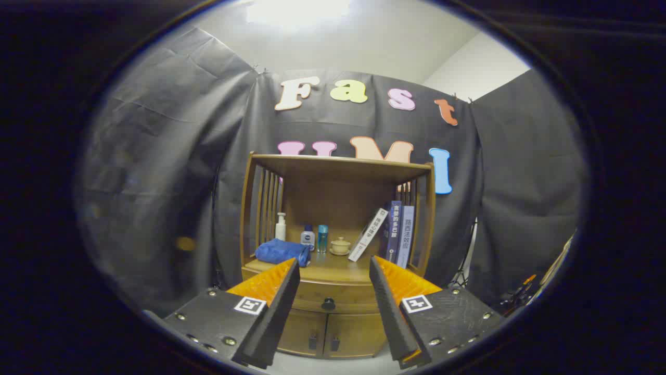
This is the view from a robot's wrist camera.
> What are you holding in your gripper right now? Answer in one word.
Nothing
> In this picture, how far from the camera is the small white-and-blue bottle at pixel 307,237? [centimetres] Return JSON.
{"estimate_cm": 70.1}
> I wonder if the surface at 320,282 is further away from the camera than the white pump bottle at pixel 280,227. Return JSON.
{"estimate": false}
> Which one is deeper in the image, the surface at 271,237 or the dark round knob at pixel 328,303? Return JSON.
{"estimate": "surface at 271,237"}
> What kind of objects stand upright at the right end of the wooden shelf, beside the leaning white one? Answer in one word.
Books
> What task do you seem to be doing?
Probably reaching toward items on a shelf
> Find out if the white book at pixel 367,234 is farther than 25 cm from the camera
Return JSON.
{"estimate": true}
